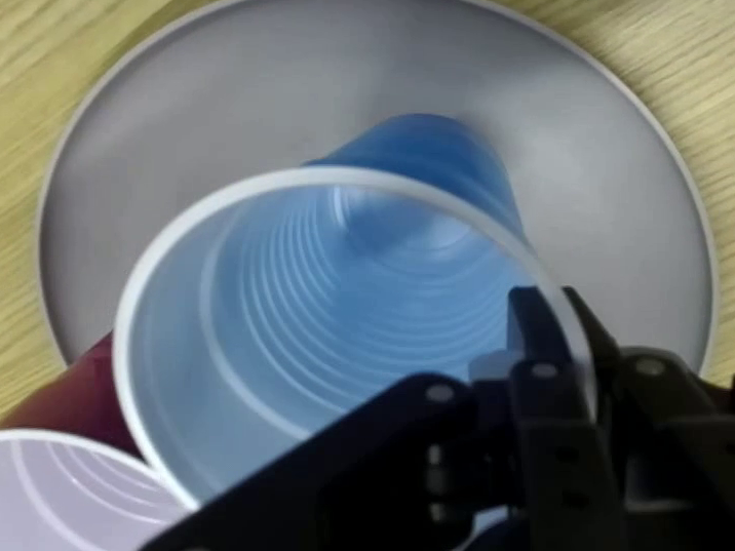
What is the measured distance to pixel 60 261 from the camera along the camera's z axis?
312 millimetres

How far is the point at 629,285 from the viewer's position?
288 millimetres

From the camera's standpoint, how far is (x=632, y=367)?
0.416 ft

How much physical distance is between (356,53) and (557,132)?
76 mm

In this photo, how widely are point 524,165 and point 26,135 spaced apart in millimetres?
190

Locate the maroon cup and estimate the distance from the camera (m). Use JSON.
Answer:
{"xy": [48, 523], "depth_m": 0.255}

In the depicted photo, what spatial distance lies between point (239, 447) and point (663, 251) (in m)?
0.178

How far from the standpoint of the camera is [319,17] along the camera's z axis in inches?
10.11

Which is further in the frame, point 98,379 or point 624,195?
point 624,195

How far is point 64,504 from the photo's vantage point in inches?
10.22

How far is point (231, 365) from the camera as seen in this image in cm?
19.3

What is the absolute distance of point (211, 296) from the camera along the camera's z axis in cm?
18.7

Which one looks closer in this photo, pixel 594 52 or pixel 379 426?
pixel 379 426

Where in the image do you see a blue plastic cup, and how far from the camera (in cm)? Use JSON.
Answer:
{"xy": [355, 306], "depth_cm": 23.5}

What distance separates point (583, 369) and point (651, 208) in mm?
159

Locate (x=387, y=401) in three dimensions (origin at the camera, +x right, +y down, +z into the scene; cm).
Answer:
(0.3, 2.0, 12.0)

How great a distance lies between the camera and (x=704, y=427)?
0.103 m

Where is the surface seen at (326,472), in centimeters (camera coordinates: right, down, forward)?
(-0.5, 2.7, 10.3)
